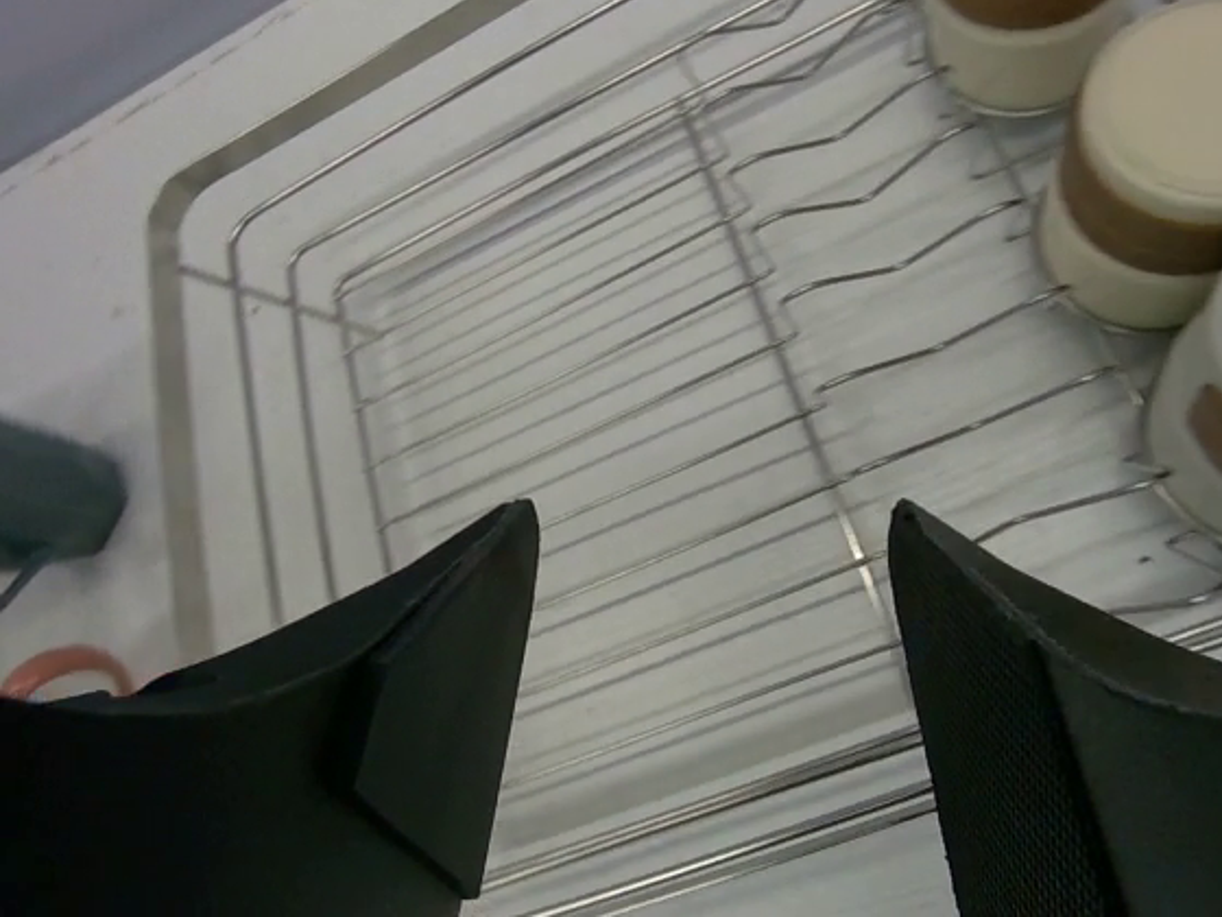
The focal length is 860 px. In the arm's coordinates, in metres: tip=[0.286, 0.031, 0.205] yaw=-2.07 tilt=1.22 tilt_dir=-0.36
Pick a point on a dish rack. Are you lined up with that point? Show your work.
Dish rack: at (714, 300)
Going straight down, the gripper lands at: (889, 607)
Offset right in the picture ≈ -0.066 m
Offset up in the picture ≈ 0.131 m
Picture right, in the arm's axes = (cos(yaw), sin(yaw)) = (cos(-2.07), sin(-2.07)) = (-0.479, -0.878)
Picture up, in the arm's axes = (-sin(yaw), cos(yaw)) = (0.878, -0.479)
Move = offset right × picture right + offset up × picture up = -0.066 × (-0.479, -0.878) + 0.131 × (0.878, -0.479) = (0.147, -0.005) m
New position = tip + move = (0.286, 0.031) + (0.147, -0.005) = (0.433, 0.026) m
Distance to move = √(0.147² + (-0.005)²) = 0.147 m
Lined up (within 0.02 m)? 0.147 ≥ 0.02, so no
